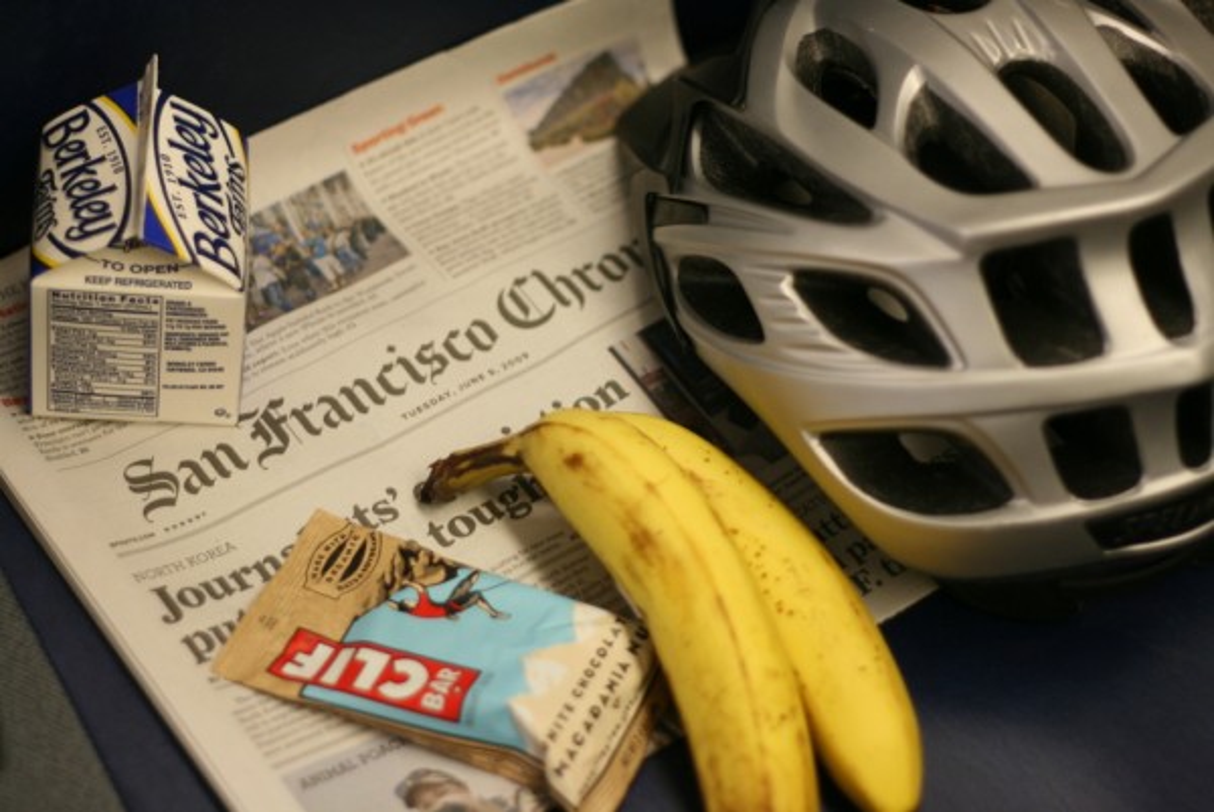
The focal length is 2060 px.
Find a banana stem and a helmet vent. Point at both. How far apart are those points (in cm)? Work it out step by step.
Banana stem: pixel (470, 470), depth ≈ 59.8 cm
Helmet vent: pixel (919, 470), depth ≈ 56.9 cm
Gap across the image ≈ 12.6 cm
Depth gap = 59.8 − 56.9 = 2.9 cm
Straight-line distance = √(gap across the image² + depth gap²) = √(12.6² + 2.9²) = 12.9 cm
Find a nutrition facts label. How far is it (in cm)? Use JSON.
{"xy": [104, 353], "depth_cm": 60.2}
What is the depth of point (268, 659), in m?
0.57
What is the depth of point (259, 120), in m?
0.67
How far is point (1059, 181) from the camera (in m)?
0.55
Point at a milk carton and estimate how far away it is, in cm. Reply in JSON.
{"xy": [140, 262], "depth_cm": 58.7}
